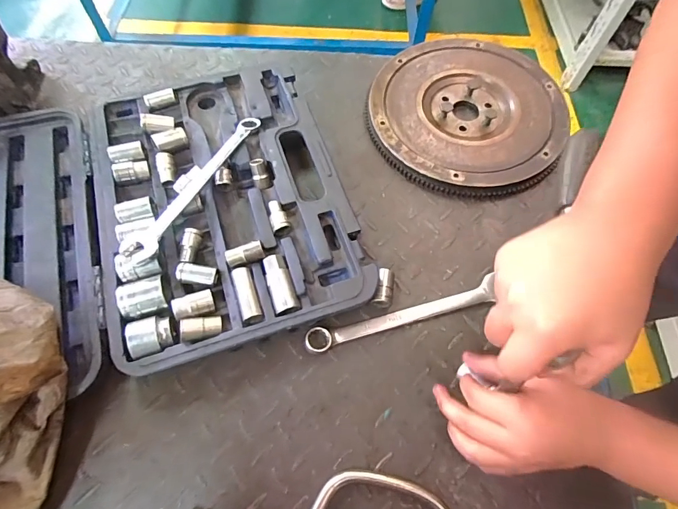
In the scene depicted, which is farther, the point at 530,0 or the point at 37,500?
the point at 530,0

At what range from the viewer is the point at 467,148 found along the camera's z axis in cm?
51.7

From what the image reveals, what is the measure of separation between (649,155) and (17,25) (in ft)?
9.154

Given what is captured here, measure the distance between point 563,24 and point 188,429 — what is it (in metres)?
2.028

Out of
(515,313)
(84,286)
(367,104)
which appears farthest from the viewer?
(367,104)

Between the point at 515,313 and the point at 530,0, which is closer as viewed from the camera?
the point at 515,313

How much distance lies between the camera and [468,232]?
0.480m

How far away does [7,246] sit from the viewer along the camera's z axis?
0.449 meters

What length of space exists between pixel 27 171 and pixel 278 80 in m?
0.343

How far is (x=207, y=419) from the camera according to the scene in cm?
38.6

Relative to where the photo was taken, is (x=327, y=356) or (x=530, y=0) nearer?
(x=327, y=356)

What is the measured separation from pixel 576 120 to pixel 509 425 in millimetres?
1560

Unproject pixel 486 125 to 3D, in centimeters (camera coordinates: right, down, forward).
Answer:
(20.3, -17.8, 53.9)

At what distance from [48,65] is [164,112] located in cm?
24.2

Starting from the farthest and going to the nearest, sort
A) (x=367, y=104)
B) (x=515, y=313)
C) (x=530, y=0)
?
(x=530, y=0), (x=367, y=104), (x=515, y=313)

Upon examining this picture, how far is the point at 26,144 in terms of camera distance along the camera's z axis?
51.2 cm

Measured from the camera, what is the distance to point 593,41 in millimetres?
1383

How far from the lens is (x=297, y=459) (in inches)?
14.55

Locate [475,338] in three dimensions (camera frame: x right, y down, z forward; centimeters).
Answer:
(14.8, 9.1, 42.2)

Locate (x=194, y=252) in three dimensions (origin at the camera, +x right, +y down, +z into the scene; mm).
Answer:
(-157, -3, 427)

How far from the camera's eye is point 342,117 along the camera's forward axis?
0.576m

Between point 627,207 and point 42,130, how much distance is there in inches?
25.58

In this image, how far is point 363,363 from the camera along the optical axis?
1.352 ft
